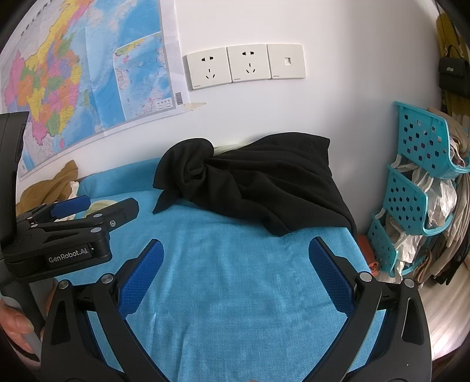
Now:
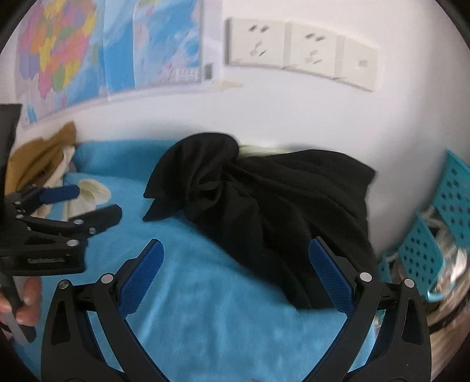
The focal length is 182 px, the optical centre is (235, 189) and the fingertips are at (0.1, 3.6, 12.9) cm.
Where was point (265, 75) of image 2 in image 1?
[220, 90]
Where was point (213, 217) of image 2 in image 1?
[203, 193]
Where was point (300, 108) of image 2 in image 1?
[252, 108]
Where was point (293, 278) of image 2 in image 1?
[270, 213]
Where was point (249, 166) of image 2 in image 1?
[222, 156]
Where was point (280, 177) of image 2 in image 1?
[246, 157]
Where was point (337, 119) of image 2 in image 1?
[282, 107]
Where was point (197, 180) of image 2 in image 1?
[187, 170]
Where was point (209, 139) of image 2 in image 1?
[190, 143]
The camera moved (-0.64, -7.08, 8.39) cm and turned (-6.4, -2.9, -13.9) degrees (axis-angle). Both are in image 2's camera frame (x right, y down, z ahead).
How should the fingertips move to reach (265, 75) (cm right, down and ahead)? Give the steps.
Same point in image 1: (220, 90)
Lens distortion: too large to triangulate
Estimated depth ≈ 24.2 cm
Right of the camera ≈ 4.7 cm
Down from the camera ≈ -17.9 cm
Offset = (right, down, depth) - fingertips = (4.7, -17.9, 24.2) - (0.1, 3.6, 12.9) = (4.6, -21.5, 11.3) cm
Is that point where the fingertips would close? no
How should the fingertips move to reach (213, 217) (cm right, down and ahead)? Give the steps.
Same point in image 1: (203, 193)
Lens distortion: small
With the camera's turn undone = (203, 193) rotated by (6.4, 2.9, 13.9) degrees = (215, 166)
Parallax in y = 166 - 217 = -51 px
Pixels from centre = 166 - 189 = -23 px
Depth = (focal length × move down - pixels from centre × move ahead) / parallax = (182 × (-7.08) - (-23) × 8.39) / (-51) = (-1288.56 - (-192.97)) / (-51) = -1095.59 / (-51) = 21.5 cm
Right of the camera = (x - centre x) × depth / focal length = (213 - 235) × 21.5 / 182 = -2.6 cm
Down from the camera = (y - centre y) × depth / focal length = (217 - 189) × 21.5 / 182 = 3.3 cm
Offset = (right, down, depth) - fingertips = (-2.6, 3.3, 21.5) - (0.1, 3.6, 12.9) = (-2.7, -0.3, 8.6) cm
Is that point where the fingertips would close? no
